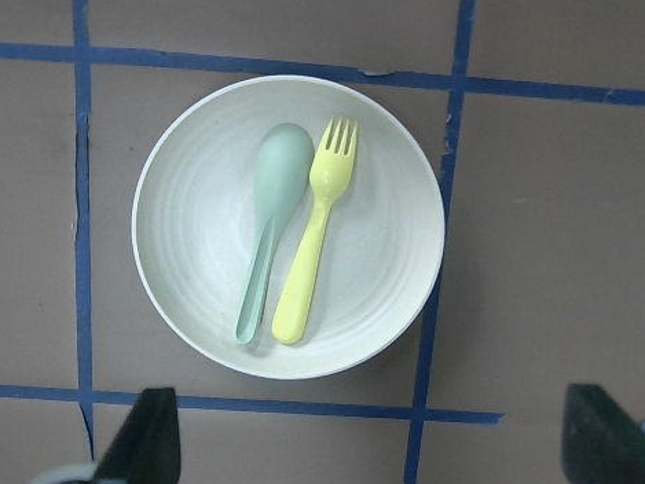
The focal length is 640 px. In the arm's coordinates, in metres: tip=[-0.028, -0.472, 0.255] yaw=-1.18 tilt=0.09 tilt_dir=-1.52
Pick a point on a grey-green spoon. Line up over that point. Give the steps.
Grey-green spoon: pixel (266, 215)
Going straight down, the gripper lands at: (315, 210)
Gap right in the picture ≈ -0.031 m
Gap up in the picture ≈ -0.002 m
Picture right, in the arm's axes = (cos(yaw), sin(yaw)) = (cos(-1.18), sin(-1.18)) = (0.381, -0.925)
Picture up, in the arm's axes = (-sin(yaw), cos(yaw)) = (0.925, 0.381)
Move = gap right × picture right + gap up × picture up = -0.031 × (0.381, -0.925) + (-0.002) × (0.925, 0.381) = (-0.014, 0.028) m
Target = tip + move = (-0.028, -0.472) + (-0.014, 0.028) = (-0.042, -0.444) m
Length of the move = √((-0.014)² + 0.028²) = 0.031 m
Lined up before moving (within 0.02 m)? 0.031 ≥ 0.02, so no
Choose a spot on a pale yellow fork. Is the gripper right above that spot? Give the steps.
Pale yellow fork: pixel (314, 252)
Going straight down, the gripper lands at: (315, 210)
Gap right in the picture ≈ -0.001 m
Gap up in the picture ≈ -0.028 m
Picture right, in the arm's axes = (cos(yaw), sin(yaw)) = (cos(-1.18), sin(-1.18)) = (0.381, -0.925)
Picture up, in the arm's axes = (-sin(yaw), cos(yaw)) = (0.925, 0.381)
Move = gap right × picture right + gap up × picture up = -0.001 × (0.381, -0.925) + (-0.028) × (0.925, 0.381) = (-0.026, -0.010) m
Target = tip + move = (-0.028, -0.472) + (-0.026, -0.010) = (-0.054, -0.482) m
Length of the move = √((-0.026)² + (-0.010)²) = 0.028 m
Lined up (within 0.02 m)? 0.028 ≥ 0.02, so no
